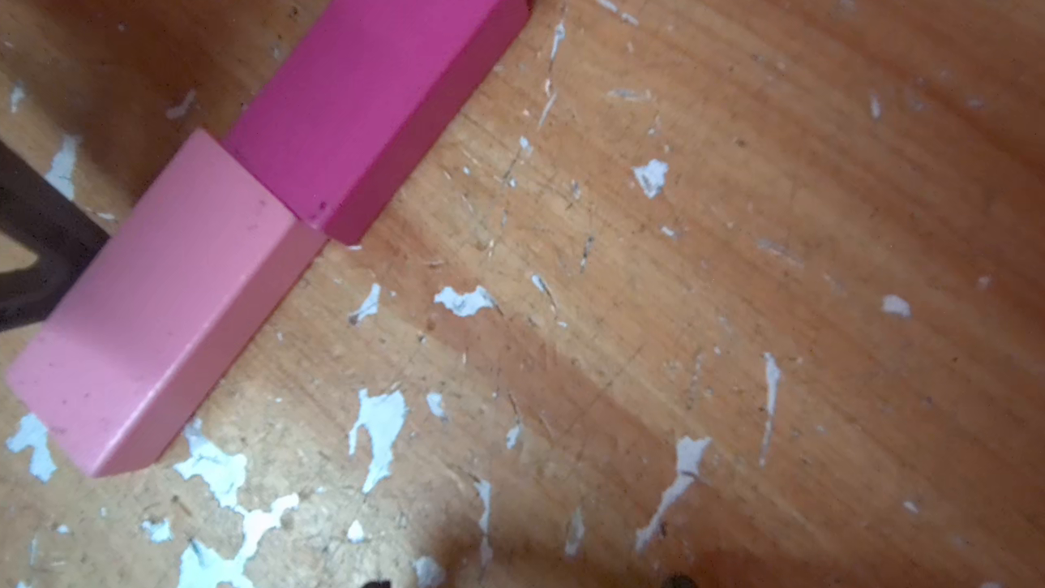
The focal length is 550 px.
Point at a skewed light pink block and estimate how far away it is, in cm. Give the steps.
Location: (186, 281)
Opposite edges: (59, 444), (260, 186)
Span in pixels = √((260 - 59)² + (444 - 186)²) = 327 px
Physical span ≈ 6.2 cm
Distance = focal length × physical span / span in pixels = 550 × 6.2 / 327 = 10.4 cm
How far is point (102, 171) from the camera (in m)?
0.132
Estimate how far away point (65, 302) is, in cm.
11.1
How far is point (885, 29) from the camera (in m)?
0.110
